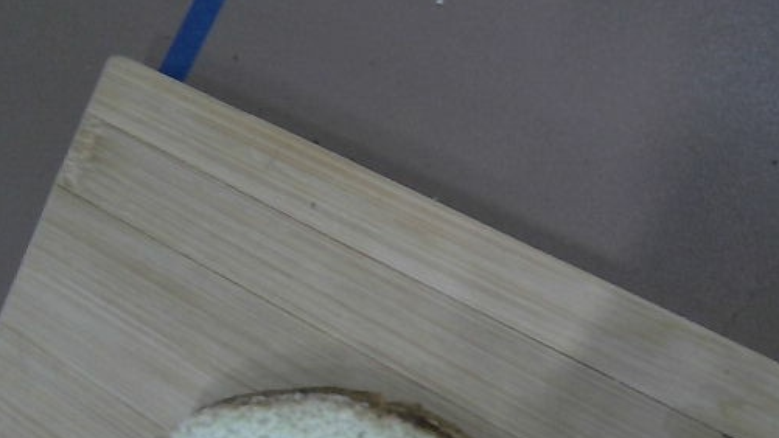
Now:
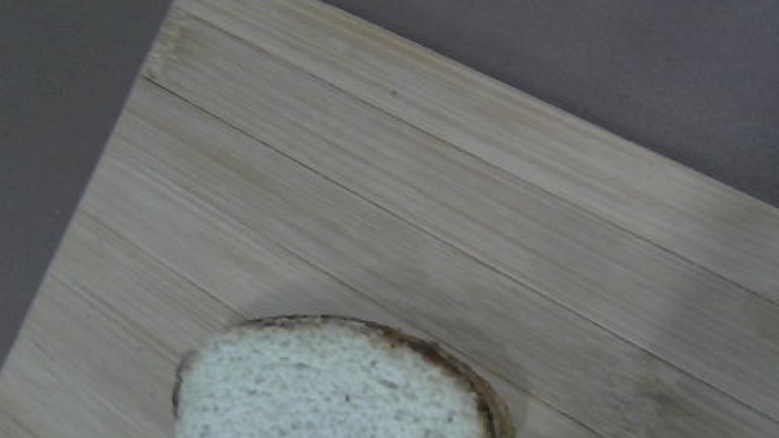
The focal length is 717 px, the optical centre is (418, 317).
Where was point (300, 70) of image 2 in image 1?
[218, 180]
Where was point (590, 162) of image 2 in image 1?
[509, 276]
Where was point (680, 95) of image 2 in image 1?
[598, 199]
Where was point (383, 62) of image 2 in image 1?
[300, 173]
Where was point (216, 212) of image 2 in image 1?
[139, 325]
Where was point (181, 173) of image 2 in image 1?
[101, 284]
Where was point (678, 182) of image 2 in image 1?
[596, 297]
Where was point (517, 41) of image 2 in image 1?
[435, 144]
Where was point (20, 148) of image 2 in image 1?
out of view
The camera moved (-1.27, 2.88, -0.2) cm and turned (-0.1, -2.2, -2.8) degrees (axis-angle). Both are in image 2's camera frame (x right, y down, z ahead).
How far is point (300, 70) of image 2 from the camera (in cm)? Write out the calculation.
Same point in image 1: (218, 180)
Lens distortion: small
Without the rotation = (218, 180) rotated by (0.1, 2.2, 2.8) degrees = (254, 171)
Disparity in y = 171 - 70 = 101 px
Pixels from centre = 171 - 317 = -146 px
Depth = (focal length * move down - pixels from centre * move ahead) / disparity = (717 * 2.88 - (-146) * (-0.2)) / 101 = (2064.96 - 29.2) / 101 = 2035.76 / 101 = 20.2 cm
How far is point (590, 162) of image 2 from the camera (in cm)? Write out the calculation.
Same point in image 1: (509, 276)
Lens distortion: small
Without the rotation = (509, 276) rotated by (0.1, 2.2, 2.8) degrees = (539, 280)
Disparity in y = 280 - 162 = 118 px
Pixels from centre = 280 - 317 = -37 px
Depth = (focal length * move down - pixels from centre * move ahead) / disparity = (717 * 2.88 - (-37) * (-0.2)) / 118 = (2064.96 - 7.4) / 118 = 2057.56 / 118 = 17.4 cm
